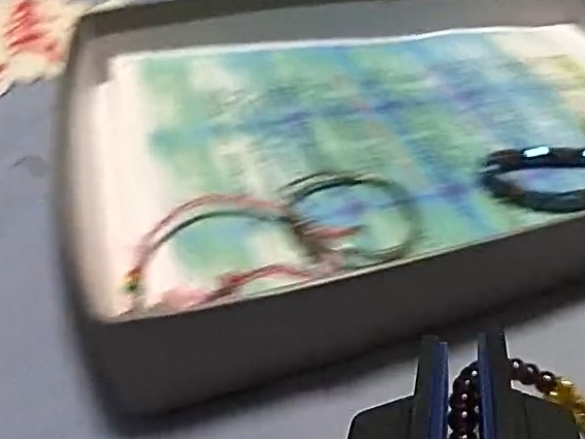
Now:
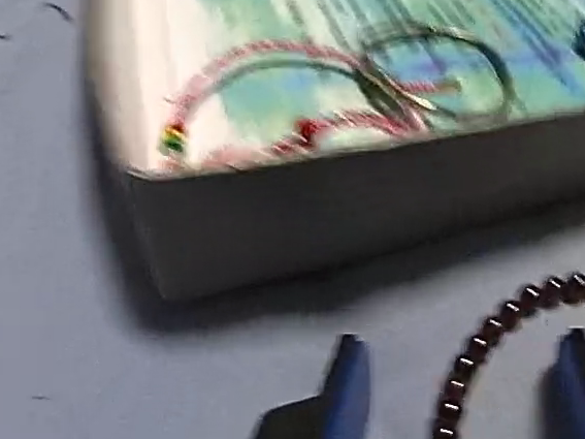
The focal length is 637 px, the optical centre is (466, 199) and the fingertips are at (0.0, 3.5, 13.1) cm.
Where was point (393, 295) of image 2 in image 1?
[314, 403]
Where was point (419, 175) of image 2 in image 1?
[334, 306]
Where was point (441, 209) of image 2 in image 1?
[347, 335]
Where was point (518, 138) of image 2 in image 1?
[421, 270]
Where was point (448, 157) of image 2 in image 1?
[358, 291]
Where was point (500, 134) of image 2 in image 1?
[404, 269]
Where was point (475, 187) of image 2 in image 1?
[383, 313]
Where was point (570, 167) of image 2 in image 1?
[469, 291]
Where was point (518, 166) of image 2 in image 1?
[421, 294]
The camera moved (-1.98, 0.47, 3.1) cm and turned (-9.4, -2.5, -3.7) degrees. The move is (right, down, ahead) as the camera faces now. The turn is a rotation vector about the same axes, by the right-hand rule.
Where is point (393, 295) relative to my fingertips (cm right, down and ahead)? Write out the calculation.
Same point in image 1: (314, 403)
Lens distortion: too large to triangulate
Estimated depth: about 13.0 cm
Right of the camera = (x - centre x) * depth / focal length = (393 - 466) * 13.0 / 637 = -1.5 cm
Down from the camera = (y - centre y) * depth / focal length = (295 - 199) * 13.0 / 637 = 2.0 cm
Offset = (right, down, depth) - fingertips = (-1.5, 2.0, 13.0) - (0.0, 3.5, 13.1) = (-1.5, -1.5, -0.1) cm
Between the fingers? maybe
